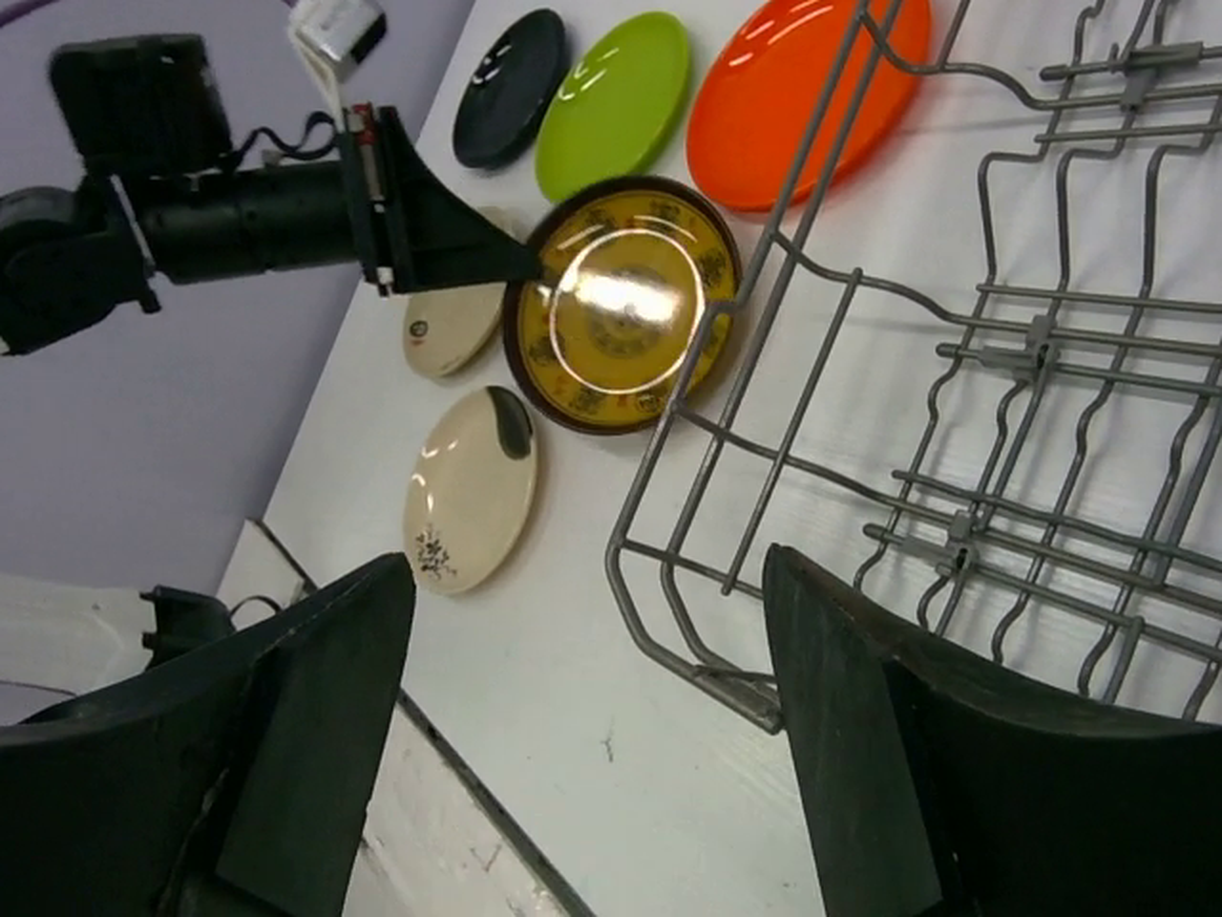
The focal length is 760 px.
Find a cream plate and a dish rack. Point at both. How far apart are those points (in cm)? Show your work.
Cream plate: at (478, 467), depth ≈ 55.3 cm
Dish rack: at (978, 533), depth ≈ 29.2 cm
Gap in the image plane ≈ 24.3 cm
Depth gap = 55.3 − 29.2 = 26.1 cm
Distance = √(gap in the image plane² + depth gap²) = √(24.3² + 26.1²) = 35.7 cm
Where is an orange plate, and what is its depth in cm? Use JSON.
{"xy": [760, 90], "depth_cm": 45.0}
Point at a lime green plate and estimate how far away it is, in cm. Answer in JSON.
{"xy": [617, 106], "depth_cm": 54.7}
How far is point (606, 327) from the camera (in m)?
0.445
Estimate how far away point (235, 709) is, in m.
0.080
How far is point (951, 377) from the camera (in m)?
0.322
